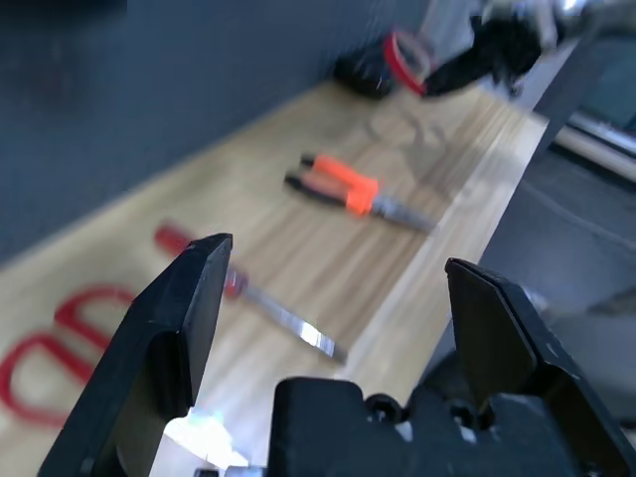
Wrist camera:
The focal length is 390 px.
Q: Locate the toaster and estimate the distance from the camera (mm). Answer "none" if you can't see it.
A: none
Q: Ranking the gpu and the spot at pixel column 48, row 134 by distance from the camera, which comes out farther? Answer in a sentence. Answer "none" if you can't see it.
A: none
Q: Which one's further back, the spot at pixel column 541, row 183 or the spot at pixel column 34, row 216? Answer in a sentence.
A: The spot at pixel column 541, row 183 is the farther one.
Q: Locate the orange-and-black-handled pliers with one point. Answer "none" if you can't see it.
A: column 343, row 189
